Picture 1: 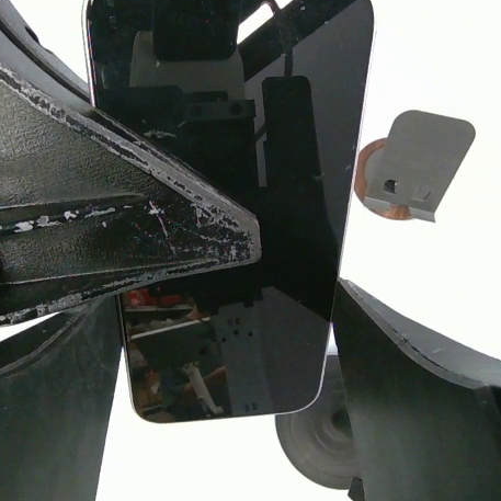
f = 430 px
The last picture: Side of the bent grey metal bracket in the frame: right.
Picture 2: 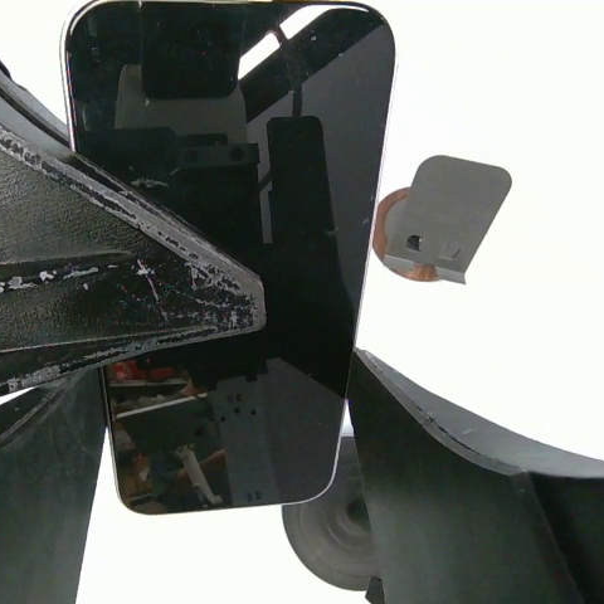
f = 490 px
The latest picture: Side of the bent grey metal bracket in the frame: right.
